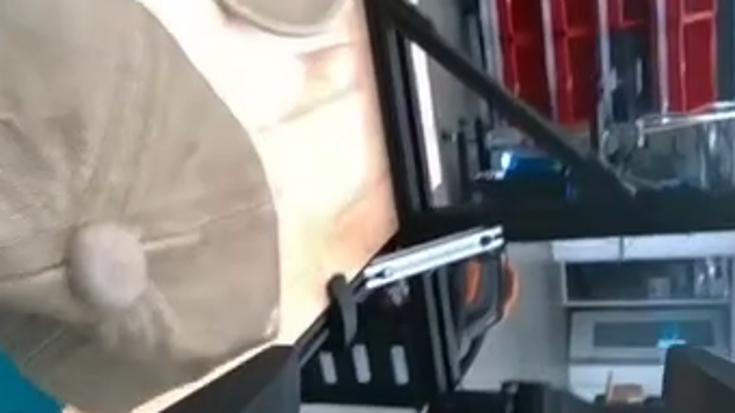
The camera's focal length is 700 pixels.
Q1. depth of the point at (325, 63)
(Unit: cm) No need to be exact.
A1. 60

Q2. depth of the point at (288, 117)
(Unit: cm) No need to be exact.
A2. 54

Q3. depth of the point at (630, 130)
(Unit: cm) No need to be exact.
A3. 450

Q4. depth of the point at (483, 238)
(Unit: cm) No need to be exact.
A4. 71

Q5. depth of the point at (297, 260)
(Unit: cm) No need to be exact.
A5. 53

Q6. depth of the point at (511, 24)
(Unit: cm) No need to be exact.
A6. 462

